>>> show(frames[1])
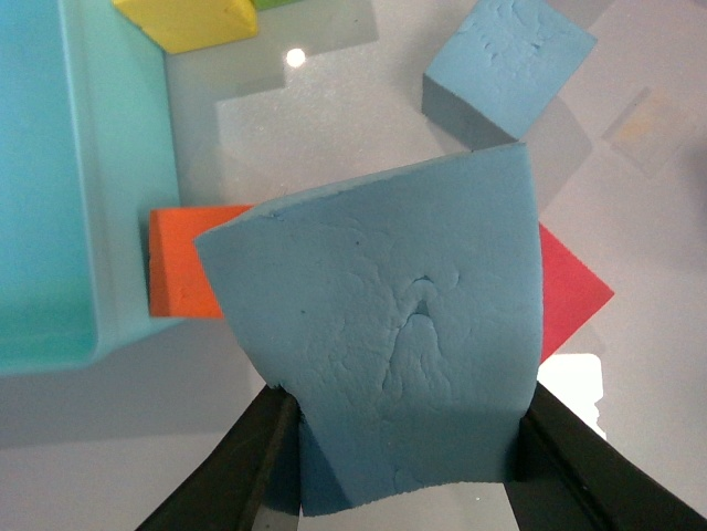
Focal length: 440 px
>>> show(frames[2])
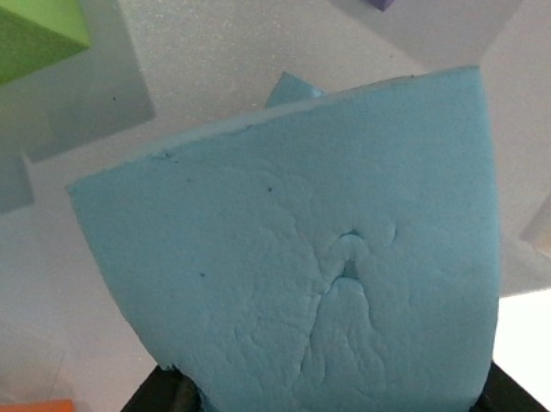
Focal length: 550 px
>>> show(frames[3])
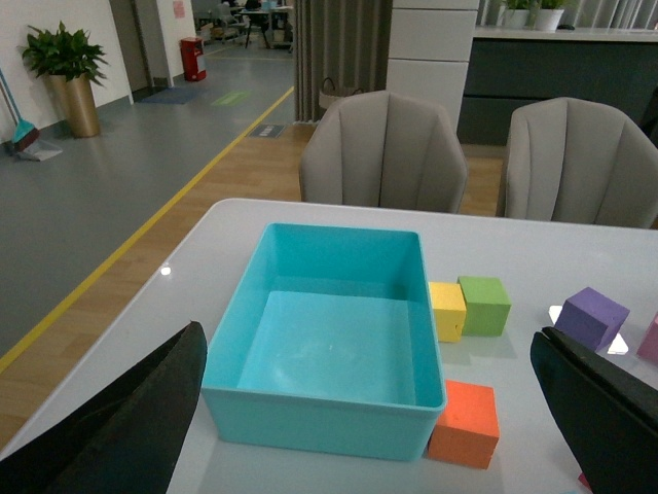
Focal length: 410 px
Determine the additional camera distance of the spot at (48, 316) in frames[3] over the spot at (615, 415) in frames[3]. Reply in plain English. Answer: That's about 63.2 inches.
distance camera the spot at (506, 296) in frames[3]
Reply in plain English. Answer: I'd estimate 22.1 inches.
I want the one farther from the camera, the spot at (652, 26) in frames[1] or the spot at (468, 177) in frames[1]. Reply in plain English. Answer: the spot at (652, 26) in frames[1]
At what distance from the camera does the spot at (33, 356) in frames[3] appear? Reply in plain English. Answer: Approximately 59.8 inches.
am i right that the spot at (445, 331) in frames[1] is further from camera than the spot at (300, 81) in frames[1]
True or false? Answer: False.
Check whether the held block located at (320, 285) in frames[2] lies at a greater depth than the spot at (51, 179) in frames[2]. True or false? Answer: False.
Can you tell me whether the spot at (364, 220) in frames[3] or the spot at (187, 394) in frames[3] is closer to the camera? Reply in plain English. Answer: The spot at (187, 394) in frames[3].
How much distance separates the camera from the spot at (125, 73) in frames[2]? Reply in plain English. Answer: Depth: 9.0 inches.
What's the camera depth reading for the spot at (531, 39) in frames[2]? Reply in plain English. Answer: 8.1 inches.
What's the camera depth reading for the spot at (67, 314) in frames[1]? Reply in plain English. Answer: Roughly 12.1 inches from the viewpoint.
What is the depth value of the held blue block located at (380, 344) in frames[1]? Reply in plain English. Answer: 3.2 inches from the camera.
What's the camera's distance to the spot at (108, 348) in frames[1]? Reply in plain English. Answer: Roughly 7.8 inches.
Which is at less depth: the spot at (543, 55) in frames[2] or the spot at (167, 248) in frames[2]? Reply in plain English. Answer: The spot at (167, 248) in frames[2], I think.
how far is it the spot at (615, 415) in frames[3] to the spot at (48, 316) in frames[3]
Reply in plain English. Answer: Straight line: 79.6 inches.
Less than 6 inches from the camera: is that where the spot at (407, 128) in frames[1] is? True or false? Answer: False.
